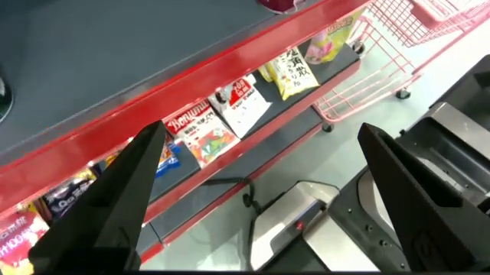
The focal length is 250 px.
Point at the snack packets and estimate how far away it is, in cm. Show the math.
Location: (230, 114)
Endpoints: (223, 119), (259, 92)
Size in pixels = √((259 − 223)² + (119 − 92)²) = 45 px
Real size ≈ 12.6 cm
Distance from the camera = focal length × real size / size in pixels = 250 × 12.6 / 45 = 70.0 cm
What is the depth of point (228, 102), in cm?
66.0
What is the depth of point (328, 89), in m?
0.813
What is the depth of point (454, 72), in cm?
156.7
